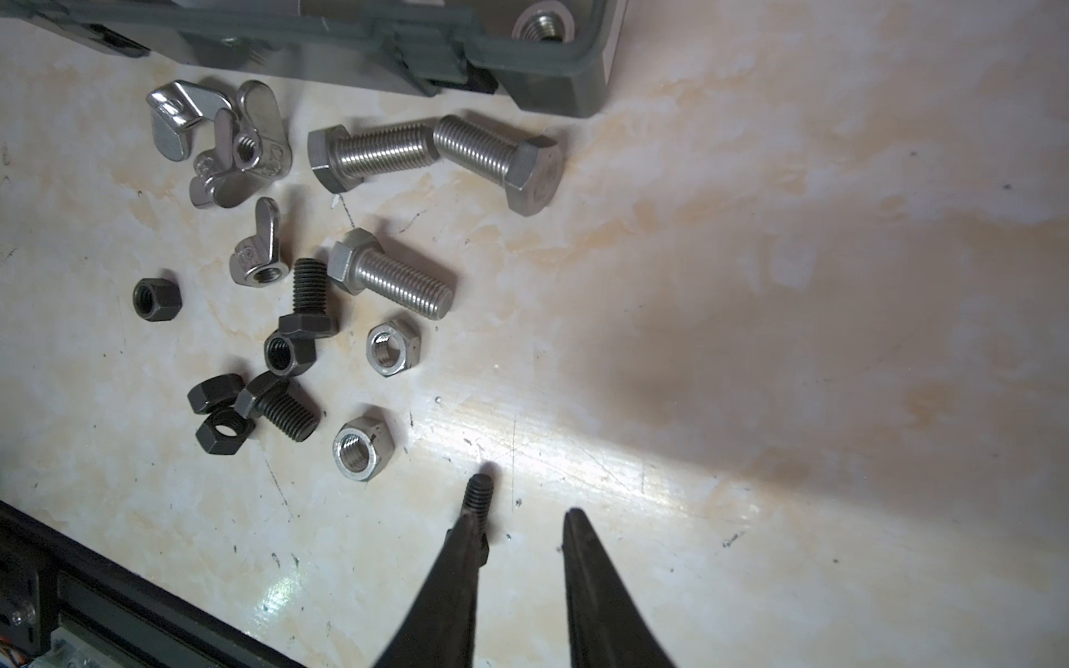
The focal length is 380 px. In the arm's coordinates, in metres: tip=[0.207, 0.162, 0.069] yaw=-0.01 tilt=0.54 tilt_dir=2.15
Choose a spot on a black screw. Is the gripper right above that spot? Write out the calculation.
Black screw: at (478, 492)
Going straight down, the gripper lands at: (573, 453)
Offset right in the image ≈ -0.039 m
Offset up in the image ≈ -0.016 m
Image right, in the arm's axes = (cos(yaw), sin(yaw)) = (cos(-0.01), sin(-0.01)) = (1.000, -0.010)
Image up, in the arm's axes = (-sin(yaw), cos(yaw)) = (0.010, 1.000)
Move = offset right × image right + offset up × image up = -0.039 × (1.000, -0.010) + (-0.016) × (0.010, 1.000) = (-0.039, -0.016) m
Target = tip + move = (0.207, 0.162) + (-0.039, -0.016) = (0.168, 0.146) m
Length of the move = √((-0.039)² + (-0.016)²) = 0.042 m
Lined up (within 0.02 m)? 0.042 ≥ 0.02, so no
